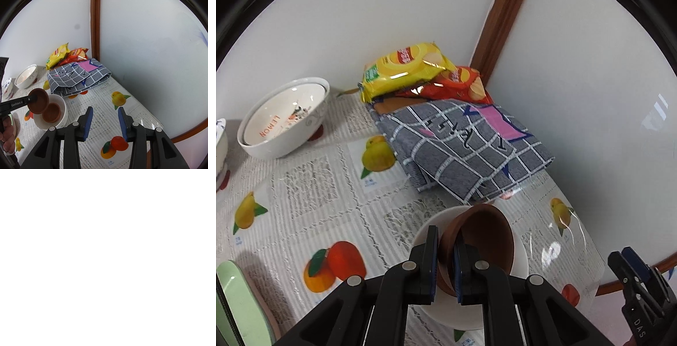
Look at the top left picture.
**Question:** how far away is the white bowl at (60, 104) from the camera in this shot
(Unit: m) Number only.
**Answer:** 0.215

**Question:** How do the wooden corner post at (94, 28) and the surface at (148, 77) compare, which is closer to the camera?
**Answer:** surface at (148, 77)

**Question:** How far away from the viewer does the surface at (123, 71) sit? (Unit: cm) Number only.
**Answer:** 46.8

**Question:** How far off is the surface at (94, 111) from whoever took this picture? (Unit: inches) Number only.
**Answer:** 9.9

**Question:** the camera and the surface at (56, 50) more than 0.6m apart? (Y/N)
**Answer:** N

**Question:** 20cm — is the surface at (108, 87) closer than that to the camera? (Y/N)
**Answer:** N

